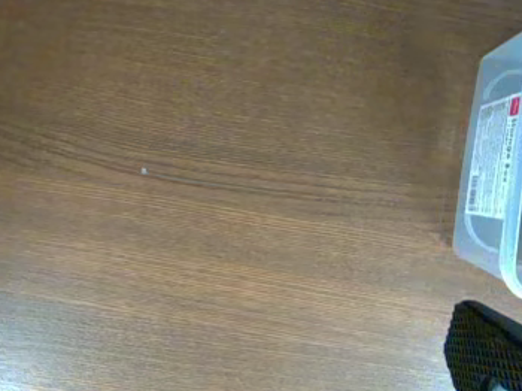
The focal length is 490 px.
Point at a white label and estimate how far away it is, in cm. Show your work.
Location: (491, 169)
Opposite edges: (484, 215), (499, 100)
Size in the image = sqrt((499 - 484)^2 + (215 - 100)^2) = 116 px
Physical size: about 7.8 cm
Depth = focal length * physical size / size in the image = 490 * 7.8 / 116 = 32.9 cm
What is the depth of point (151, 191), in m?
0.39
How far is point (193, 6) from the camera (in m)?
0.40
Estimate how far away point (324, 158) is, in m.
0.39
